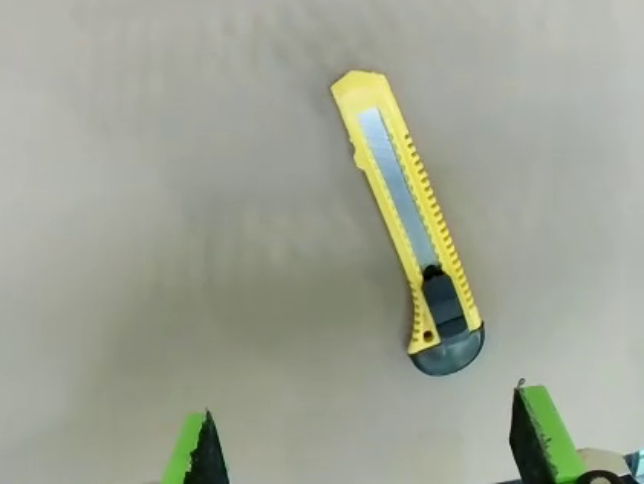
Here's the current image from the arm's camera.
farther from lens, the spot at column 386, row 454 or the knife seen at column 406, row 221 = the spot at column 386, row 454
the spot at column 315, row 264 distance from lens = 0.250 metres
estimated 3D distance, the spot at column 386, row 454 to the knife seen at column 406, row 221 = 0.133 metres
